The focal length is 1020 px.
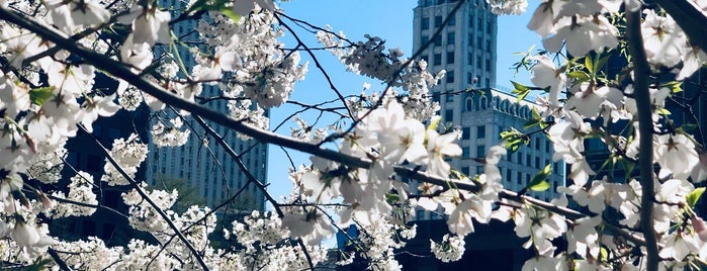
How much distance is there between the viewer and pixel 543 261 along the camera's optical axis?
251 cm

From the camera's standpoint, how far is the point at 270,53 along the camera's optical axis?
18.4 ft

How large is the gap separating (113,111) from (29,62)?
0.26m

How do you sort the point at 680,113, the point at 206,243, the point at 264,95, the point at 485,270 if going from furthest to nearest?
the point at 485,270
the point at 680,113
the point at 206,243
the point at 264,95

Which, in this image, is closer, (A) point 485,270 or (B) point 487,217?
(B) point 487,217

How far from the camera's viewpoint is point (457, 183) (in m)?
2.20

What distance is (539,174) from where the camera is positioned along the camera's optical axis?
7.54 feet

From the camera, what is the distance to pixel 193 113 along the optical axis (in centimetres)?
213

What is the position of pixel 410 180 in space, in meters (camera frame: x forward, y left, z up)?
(2.35, -0.13, -0.10)

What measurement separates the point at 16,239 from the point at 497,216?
1247 mm

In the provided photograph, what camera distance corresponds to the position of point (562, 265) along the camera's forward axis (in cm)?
252

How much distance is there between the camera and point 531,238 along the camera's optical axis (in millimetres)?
2438

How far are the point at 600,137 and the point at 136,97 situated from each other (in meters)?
5.21

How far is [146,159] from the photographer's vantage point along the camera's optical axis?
379 inches

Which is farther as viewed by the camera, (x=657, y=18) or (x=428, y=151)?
(x=657, y=18)

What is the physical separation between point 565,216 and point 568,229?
62 millimetres

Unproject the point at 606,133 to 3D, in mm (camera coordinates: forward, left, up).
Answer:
(2576, -639, 4)

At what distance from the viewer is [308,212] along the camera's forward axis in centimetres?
239

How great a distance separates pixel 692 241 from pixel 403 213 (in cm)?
324

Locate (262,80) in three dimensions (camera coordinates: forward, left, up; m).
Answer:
(4.60, 0.41, 0.25)

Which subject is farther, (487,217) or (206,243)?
(206,243)

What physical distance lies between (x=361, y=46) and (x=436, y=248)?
3121mm

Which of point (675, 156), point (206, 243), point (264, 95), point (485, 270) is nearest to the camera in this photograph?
point (675, 156)
